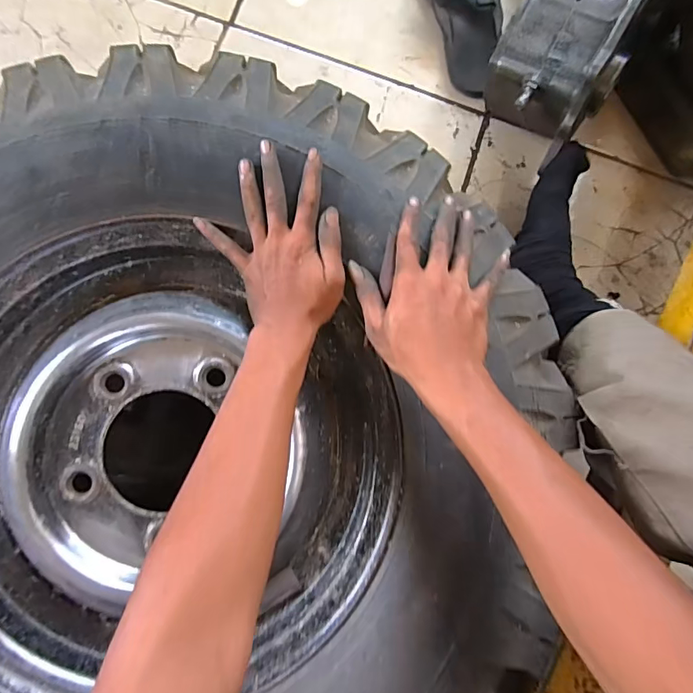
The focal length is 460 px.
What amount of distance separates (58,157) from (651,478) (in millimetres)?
566

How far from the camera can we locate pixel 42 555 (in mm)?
409

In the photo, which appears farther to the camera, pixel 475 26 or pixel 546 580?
pixel 475 26

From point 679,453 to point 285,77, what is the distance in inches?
24.11

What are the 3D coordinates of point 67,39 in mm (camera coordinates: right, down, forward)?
(-379, -417, 611)

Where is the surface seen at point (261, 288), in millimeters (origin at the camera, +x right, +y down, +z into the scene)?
(-79, -54, 422)

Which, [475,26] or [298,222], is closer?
[298,222]

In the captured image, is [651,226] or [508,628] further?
[651,226]

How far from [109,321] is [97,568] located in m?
0.230

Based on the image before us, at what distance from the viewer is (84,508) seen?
42.8 centimetres

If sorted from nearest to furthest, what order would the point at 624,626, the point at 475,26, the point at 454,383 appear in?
the point at 624,626, the point at 454,383, the point at 475,26

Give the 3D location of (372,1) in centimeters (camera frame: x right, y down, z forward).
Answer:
(3.8, -49.9, 65.0)

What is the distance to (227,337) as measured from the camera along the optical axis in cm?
44.2

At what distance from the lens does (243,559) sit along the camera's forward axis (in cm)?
28.8

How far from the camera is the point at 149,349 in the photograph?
452 millimetres

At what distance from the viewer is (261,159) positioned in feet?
1.338

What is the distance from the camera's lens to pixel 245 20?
63.5 cm

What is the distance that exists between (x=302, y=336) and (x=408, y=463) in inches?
6.08

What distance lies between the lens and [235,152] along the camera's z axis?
0.417m

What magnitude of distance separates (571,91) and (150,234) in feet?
1.638

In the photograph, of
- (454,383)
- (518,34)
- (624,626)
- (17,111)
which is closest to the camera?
(624,626)

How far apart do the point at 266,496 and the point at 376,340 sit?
0.161 m

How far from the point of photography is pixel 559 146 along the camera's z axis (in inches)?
22.54
